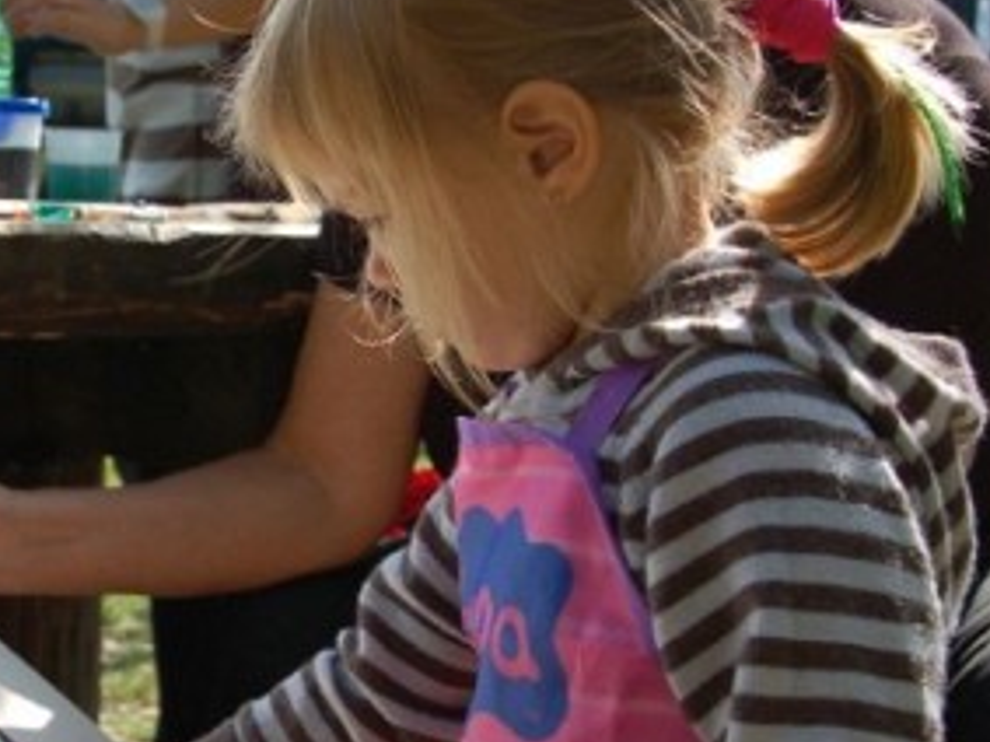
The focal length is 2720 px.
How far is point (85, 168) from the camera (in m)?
3.361
